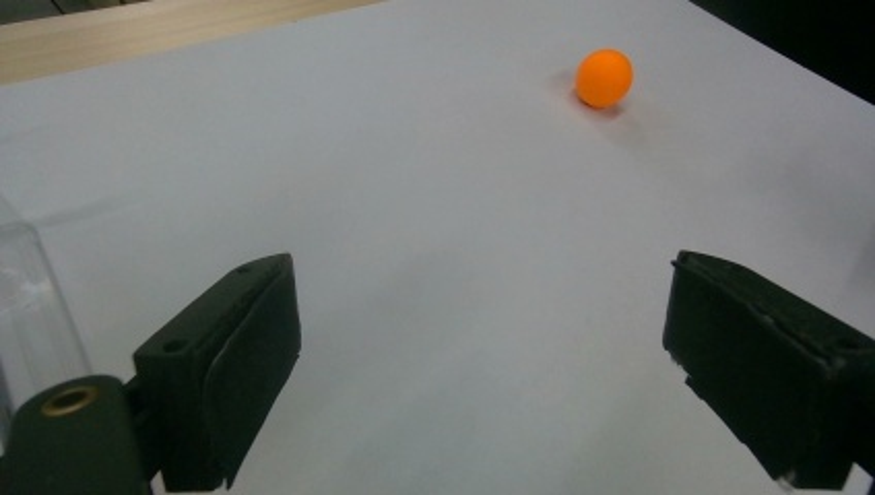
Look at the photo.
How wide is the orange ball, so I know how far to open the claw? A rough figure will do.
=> 38 mm.
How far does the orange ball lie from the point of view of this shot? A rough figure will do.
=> 315 mm.
